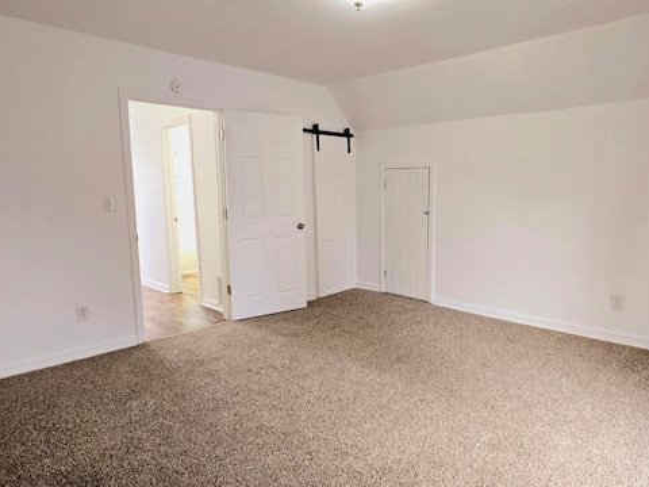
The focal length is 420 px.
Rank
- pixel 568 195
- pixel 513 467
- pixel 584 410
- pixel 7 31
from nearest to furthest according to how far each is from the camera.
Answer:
pixel 513 467
pixel 584 410
pixel 7 31
pixel 568 195

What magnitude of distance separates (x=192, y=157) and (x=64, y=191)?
5.71 ft

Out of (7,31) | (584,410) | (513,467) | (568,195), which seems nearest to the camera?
(513,467)

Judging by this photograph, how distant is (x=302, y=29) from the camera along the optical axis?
3.09 meters

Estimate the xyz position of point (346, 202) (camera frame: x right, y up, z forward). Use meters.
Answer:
(0.30, 0.53, 5.38)

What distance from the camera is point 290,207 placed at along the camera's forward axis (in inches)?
183

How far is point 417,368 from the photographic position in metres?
3.07

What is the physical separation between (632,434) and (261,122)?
12.7ft

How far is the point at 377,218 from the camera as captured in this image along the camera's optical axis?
5261mm

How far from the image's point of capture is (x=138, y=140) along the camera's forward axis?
5.81 m

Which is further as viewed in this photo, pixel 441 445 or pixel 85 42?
pixel 85 42

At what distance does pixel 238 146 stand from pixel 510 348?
3.10 m

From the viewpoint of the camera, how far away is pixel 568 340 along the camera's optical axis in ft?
11.6

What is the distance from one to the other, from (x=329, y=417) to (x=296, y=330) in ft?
5.13

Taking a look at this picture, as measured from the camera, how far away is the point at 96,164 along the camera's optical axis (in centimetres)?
348

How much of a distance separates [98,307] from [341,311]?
2.25m

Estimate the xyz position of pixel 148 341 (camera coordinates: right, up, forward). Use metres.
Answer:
(-1.53, -0.86, 3.83)

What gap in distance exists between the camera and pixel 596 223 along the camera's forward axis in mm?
3501

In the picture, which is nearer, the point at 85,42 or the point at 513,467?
the point at 513,467

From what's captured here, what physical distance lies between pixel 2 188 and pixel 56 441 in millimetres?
1813

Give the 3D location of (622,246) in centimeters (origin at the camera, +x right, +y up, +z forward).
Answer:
(251, -3, 337)

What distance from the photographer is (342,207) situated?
533 cm

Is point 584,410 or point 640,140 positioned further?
point 640,140
